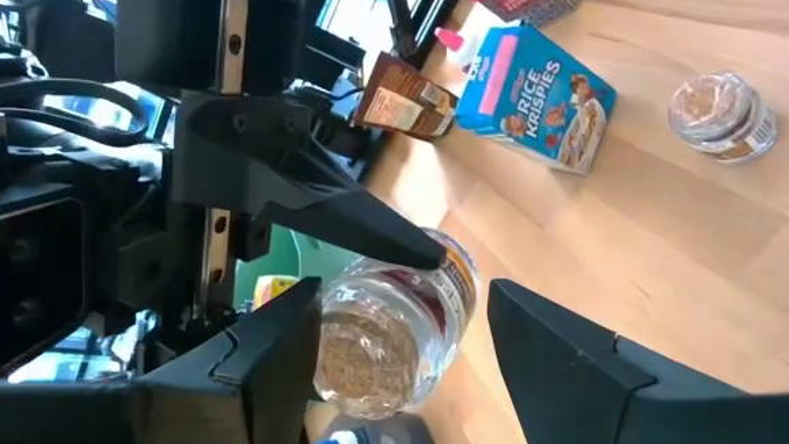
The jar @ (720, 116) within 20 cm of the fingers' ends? Nope
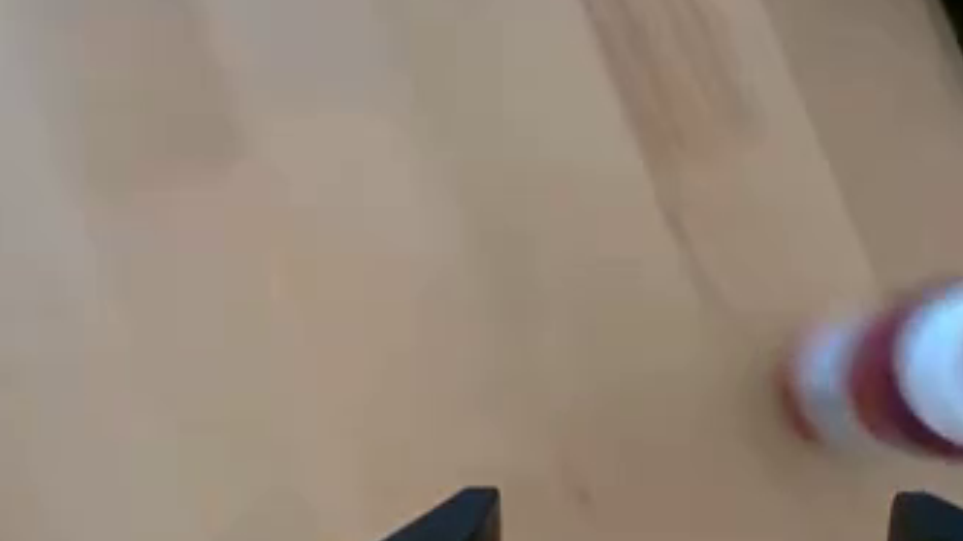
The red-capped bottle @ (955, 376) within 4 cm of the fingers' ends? Nope
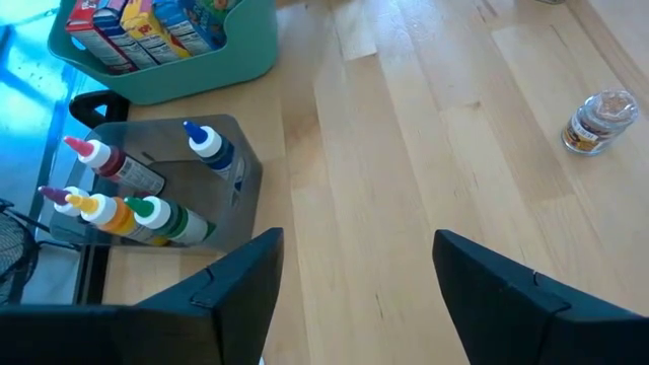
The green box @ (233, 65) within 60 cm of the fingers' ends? Yep
